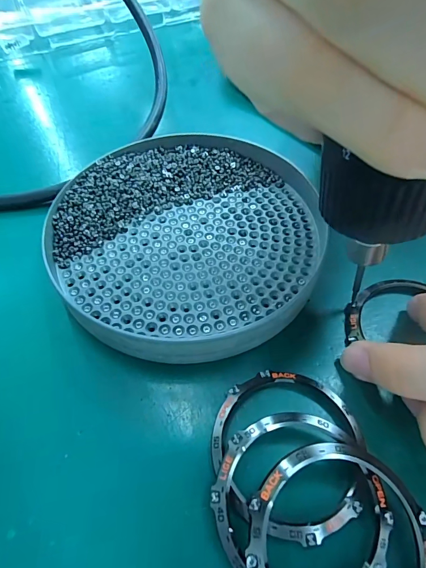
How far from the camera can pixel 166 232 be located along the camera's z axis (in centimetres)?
15.7

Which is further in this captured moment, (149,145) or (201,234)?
(149,145)

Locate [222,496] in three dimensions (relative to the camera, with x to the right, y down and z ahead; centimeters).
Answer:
(0.3, 5.9, 9.9)

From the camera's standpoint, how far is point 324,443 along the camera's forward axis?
10.2 cm

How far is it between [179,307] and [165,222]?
0.149 ft

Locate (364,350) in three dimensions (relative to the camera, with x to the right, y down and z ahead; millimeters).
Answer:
(50, 22, 118)

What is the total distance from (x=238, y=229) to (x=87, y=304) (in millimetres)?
70

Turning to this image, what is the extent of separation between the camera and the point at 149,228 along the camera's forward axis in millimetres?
159

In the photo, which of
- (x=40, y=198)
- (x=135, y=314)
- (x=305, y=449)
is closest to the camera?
(x=305, y=449)

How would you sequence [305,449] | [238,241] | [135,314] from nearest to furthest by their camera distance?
[305,449], [135,314], [238,241]

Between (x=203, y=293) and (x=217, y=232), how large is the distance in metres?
0.033

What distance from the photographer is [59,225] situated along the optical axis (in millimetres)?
151

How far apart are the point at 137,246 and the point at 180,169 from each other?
48mm

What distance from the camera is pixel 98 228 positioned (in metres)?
0.154

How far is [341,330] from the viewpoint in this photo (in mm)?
138

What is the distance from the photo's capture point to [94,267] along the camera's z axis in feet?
0.479

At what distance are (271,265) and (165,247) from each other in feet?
0.149

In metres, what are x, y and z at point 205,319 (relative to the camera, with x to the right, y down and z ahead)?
(-0.003, 0.013, 0.131)

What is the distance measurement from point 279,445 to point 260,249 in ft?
0.257

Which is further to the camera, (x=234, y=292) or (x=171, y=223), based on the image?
(x=171, y=223)

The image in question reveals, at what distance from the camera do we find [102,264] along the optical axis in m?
0.147

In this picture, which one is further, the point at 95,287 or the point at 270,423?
the point at 95,287

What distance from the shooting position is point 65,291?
14.0cm
